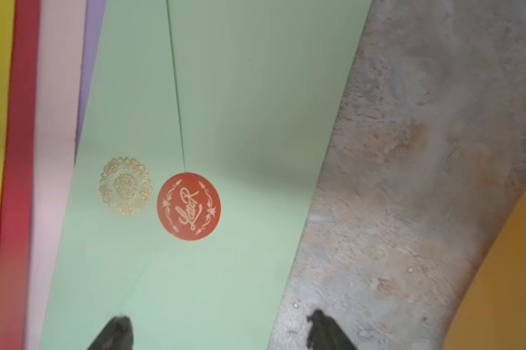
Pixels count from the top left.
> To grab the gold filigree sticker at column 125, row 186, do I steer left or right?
left
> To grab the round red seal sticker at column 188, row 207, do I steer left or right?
left
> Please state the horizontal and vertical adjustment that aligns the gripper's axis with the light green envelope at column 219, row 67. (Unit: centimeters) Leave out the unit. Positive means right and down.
-0.1, -4.5
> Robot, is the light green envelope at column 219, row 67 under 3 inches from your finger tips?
no
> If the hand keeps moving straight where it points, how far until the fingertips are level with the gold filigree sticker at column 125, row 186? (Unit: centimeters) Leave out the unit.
7.8
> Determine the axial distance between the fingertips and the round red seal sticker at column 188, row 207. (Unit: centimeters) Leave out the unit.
7.0
